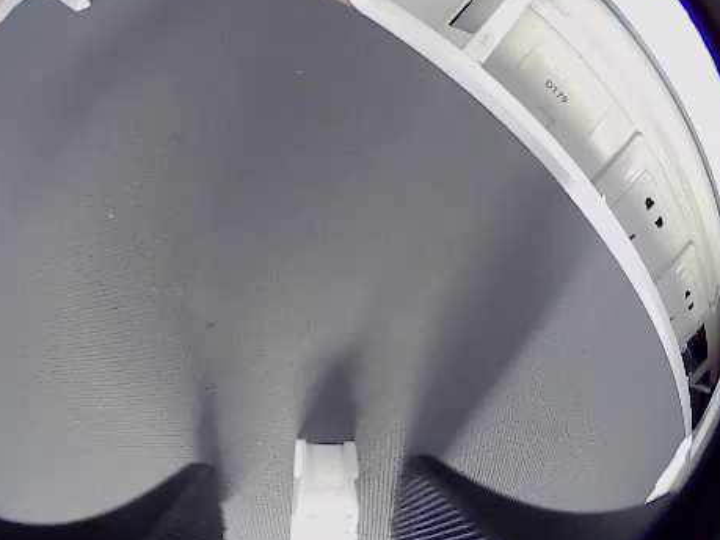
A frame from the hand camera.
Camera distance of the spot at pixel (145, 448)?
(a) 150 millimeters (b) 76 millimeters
b
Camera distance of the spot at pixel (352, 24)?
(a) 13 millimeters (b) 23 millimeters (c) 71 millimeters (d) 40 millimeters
c
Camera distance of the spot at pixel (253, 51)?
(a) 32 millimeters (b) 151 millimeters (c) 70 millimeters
c
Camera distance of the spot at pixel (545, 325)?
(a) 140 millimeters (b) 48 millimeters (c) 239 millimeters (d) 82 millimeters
d
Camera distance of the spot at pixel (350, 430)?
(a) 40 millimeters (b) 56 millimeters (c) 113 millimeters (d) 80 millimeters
d
